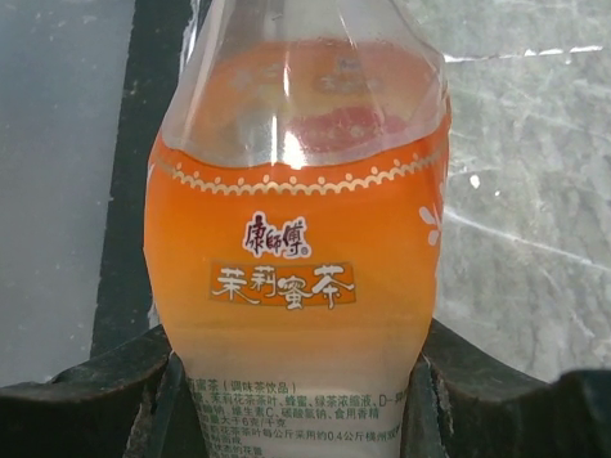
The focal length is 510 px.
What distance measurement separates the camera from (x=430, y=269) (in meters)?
0.082

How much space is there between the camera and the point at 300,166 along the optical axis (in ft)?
0.258

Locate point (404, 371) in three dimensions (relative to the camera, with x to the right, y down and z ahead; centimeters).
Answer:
(1.6, 2.3, 8.0)

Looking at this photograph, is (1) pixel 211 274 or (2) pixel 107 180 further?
(2) pixel 107 180

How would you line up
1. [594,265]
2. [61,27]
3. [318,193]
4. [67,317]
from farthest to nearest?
[61,27] > [67,317] > [594,265] > [318,193]

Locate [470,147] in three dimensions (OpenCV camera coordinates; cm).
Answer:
(10.3, -5.1, 31.1)

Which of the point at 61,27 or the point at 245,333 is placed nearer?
the point at 245,333

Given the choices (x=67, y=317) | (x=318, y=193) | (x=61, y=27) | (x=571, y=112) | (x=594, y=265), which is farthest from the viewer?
(x=61, y=27)

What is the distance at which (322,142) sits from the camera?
8.0cm

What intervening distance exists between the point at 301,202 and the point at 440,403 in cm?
5.0

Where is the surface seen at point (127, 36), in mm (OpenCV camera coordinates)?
(-138, -150, 397)

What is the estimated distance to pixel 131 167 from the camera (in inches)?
14.46

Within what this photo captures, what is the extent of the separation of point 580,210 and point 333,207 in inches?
10.24

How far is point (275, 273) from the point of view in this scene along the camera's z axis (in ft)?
0.260

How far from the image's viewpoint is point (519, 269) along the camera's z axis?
288mm

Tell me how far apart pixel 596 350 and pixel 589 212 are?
7.8 cm

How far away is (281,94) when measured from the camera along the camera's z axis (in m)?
0.086

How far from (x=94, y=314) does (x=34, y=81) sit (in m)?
0.202

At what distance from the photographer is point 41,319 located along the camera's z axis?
0.359m

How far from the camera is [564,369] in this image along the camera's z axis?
27.0cm

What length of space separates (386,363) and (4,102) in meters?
0.440

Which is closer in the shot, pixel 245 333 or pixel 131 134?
pixel 245 333
